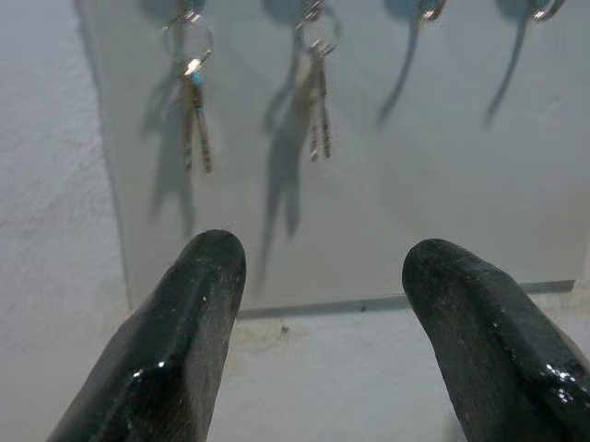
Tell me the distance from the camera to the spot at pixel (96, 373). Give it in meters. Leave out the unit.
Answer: 0.060
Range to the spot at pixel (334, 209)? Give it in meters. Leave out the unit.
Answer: 0.219
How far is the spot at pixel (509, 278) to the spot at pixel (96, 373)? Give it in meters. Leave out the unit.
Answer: 0.078
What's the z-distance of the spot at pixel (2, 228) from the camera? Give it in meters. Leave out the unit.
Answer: 0.206
